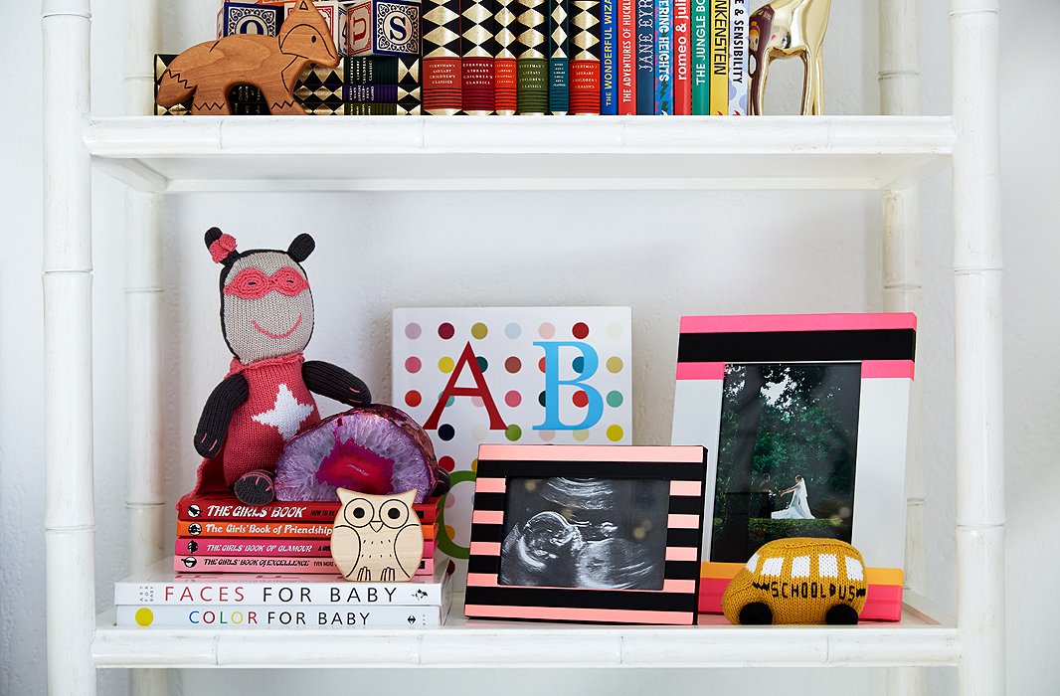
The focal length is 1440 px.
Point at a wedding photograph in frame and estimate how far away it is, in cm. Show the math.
Pixel: (800, 438)
Edges: (773, 316), (862, 616)
Size in the image = sqrt((862 - 773)^2 + (616 - 316)^2) = 313 px
Real size: about 23.9 cm
Distance from the camera = focal length * real size / size in the image = 1440 * 23.9 / 313 = 110.0 cm
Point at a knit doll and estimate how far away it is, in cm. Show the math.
Pixel: (263, 368)
Edges: (251, 503), (275, 252)
Size in the image = sqrt((275 - 251)^2 + (503 - 252)^2) = 252 px
Real size: about 19.4 cm
Distance from the camera = focal length * real size / size in the image = 1440 * 19.4 / 252 = 110.9 cm
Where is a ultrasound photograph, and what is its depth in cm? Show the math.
Pixel: (585, 534)
Edges: (504, 536), (665, 532)
Size in the image = sqrt((665 - 504)^2 + (536 - 532)^2) = 161 px
Real size: about 11.9 cm
Distance from the camera = focal length * real size / size in the image = 1440 * 11.9 / 161 = 106.4 cm
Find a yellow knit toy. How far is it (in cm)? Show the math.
Pixel: (798, 584)
Edges: (722, 598), (864, 575)
Size in the image = sqrt((864 - 722)^2 + (598 - 575)^2) = 144 px
Real size: about 10.4 cm
Distance from the camera = focal length * real size / size in the image = 1440 * 10.4 / 144 = 104.0 cm
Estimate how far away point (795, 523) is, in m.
1.090
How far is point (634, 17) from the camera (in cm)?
111.4
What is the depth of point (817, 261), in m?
1.276
